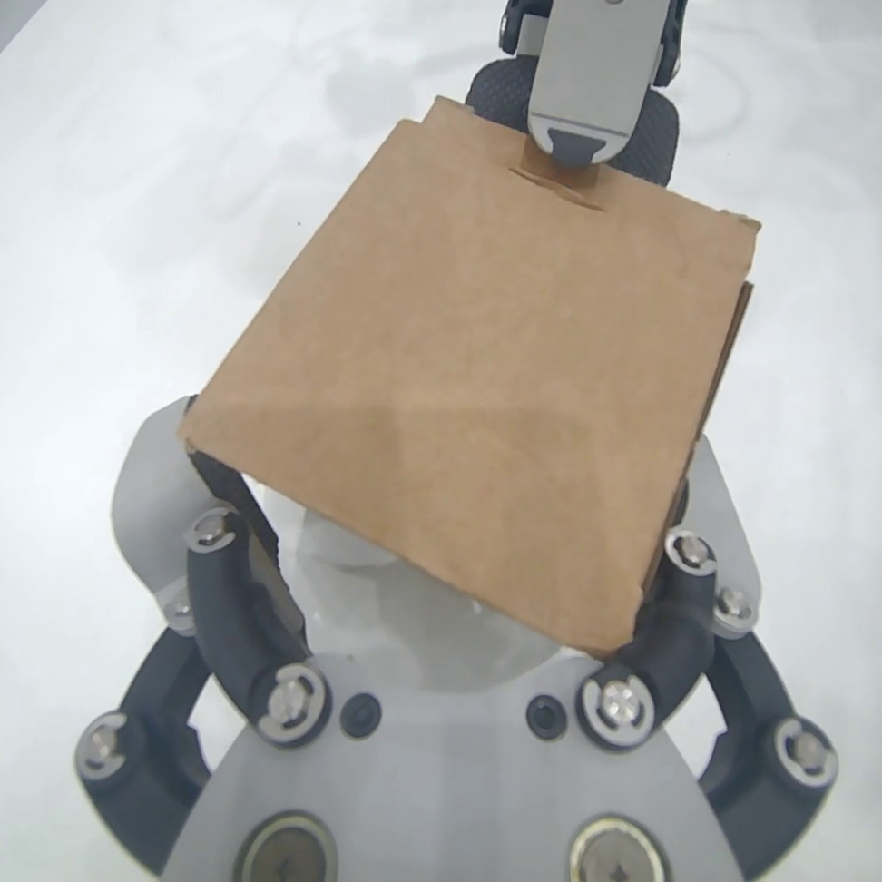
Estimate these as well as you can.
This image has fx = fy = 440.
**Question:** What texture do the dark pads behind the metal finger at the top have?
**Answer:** A fine, bumpy grip texture.

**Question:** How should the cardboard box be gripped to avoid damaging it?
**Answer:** Gently, so it isn't crushed.

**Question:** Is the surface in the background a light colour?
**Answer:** Yes, it's whitish.

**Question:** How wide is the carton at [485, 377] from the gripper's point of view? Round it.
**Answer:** About 8 centimetres across.

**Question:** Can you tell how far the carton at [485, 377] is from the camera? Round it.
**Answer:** It's roughly 8 centimetres from the lens.

